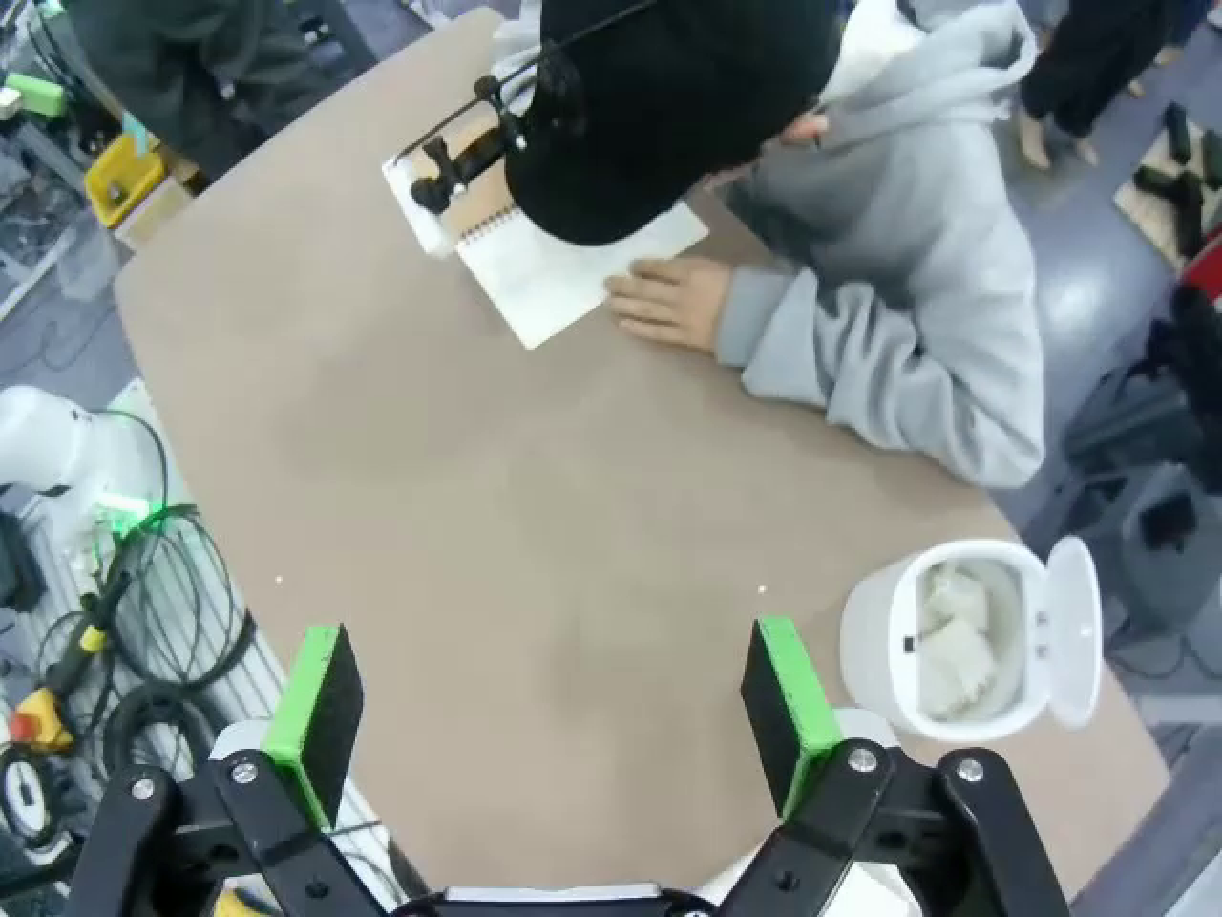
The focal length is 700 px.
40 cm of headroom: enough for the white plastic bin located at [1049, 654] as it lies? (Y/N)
Y

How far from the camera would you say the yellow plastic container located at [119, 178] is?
166.0 cm

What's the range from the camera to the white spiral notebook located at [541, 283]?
63.8 cm

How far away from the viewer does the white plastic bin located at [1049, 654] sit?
40.0 cm

